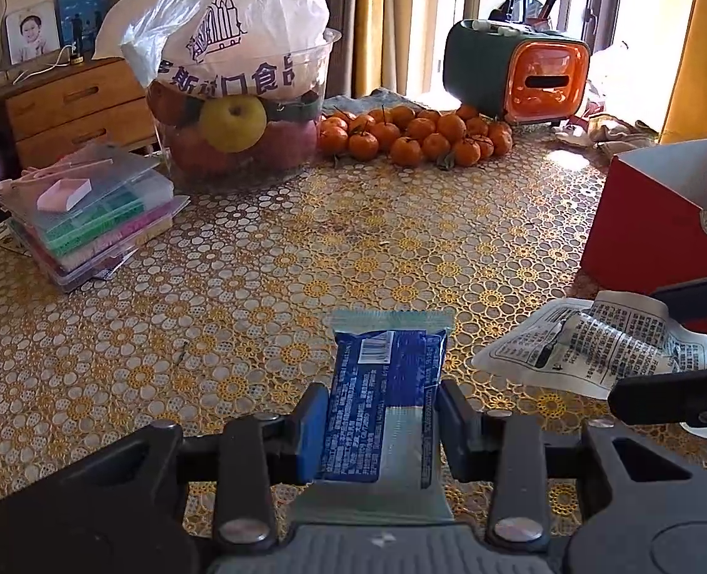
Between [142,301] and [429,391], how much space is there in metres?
0.277

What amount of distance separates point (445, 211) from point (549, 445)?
0.385m

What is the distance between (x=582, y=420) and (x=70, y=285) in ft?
1.336

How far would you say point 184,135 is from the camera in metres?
0.453

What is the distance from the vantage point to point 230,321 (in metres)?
0.332

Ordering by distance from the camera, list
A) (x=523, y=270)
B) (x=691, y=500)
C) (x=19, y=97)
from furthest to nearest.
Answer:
(x=19, y=97), (x=523, y=270), (x=691, y=500)

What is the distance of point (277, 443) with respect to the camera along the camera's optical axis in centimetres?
9.9

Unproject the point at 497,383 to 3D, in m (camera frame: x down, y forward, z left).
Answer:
(0.063, 0.288, -0.092)

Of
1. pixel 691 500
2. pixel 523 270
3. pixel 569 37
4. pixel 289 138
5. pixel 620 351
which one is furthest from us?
pixel 569 37

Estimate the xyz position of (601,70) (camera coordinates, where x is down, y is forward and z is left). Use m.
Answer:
(-1.255, 2.212, -1.416)

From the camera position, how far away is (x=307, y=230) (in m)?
0.423

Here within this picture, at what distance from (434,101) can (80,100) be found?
1.159 meters

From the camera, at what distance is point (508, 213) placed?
1.474ft

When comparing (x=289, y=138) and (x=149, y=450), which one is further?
(x=289, y=138)

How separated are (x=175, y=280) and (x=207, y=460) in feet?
1.005

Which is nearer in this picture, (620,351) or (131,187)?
(620,351)

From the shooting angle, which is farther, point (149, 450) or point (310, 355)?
point (310, 355)

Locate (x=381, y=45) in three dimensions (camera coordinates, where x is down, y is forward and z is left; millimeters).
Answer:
(-845, 1485, -89)

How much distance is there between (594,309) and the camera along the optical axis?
0.614 ft

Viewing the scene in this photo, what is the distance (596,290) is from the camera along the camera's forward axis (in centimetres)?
35.8

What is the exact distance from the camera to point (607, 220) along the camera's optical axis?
1.102ft

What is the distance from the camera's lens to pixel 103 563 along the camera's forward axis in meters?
0.048

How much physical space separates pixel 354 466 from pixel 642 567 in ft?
0.312
